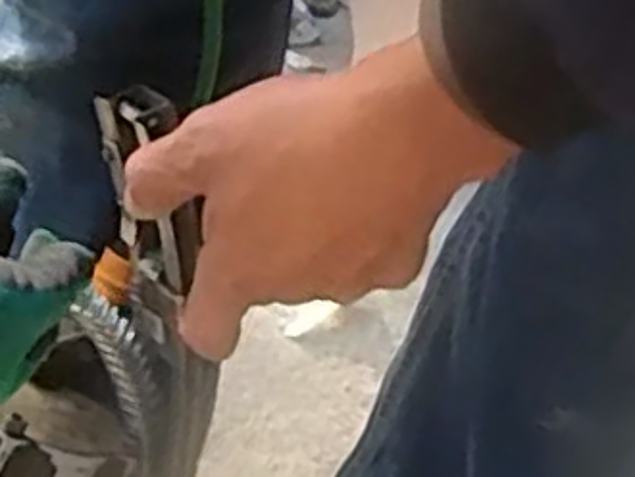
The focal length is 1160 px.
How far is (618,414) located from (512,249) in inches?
3.68

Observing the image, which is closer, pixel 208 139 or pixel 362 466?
pixel 208 139

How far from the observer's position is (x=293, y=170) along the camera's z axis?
41.0 cm

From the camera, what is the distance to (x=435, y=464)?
598 mm

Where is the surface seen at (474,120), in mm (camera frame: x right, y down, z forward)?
(48, -37, 377)

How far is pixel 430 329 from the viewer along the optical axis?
0.600 m

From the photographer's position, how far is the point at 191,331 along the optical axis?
49.4 cm

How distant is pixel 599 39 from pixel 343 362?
0.675m

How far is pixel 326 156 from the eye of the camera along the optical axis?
1.314 ft

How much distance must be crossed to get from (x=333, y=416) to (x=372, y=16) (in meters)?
0.517

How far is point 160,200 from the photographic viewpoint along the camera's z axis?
46.3 cm

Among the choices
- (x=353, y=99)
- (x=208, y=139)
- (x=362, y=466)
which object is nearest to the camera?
(x=353, y=99)

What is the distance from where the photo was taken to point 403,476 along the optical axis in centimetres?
61.9

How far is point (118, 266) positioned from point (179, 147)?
14.7cm

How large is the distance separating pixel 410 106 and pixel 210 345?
6.51 inches

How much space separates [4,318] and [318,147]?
0.127m

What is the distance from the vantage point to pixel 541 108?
37.6 centimetres

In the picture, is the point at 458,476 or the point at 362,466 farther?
the point at 362,466

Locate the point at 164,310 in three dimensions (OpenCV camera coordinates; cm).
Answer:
(-7.2, 3.4, 54.2)

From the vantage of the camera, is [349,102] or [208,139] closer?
[349,102]

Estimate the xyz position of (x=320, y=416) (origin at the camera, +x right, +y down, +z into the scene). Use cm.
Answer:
(0.2, 14.4, 94.3)

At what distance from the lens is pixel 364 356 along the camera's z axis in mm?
992

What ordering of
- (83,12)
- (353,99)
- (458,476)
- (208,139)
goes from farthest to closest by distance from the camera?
(458,476) → (83,12) → (208,139) → (353,99)
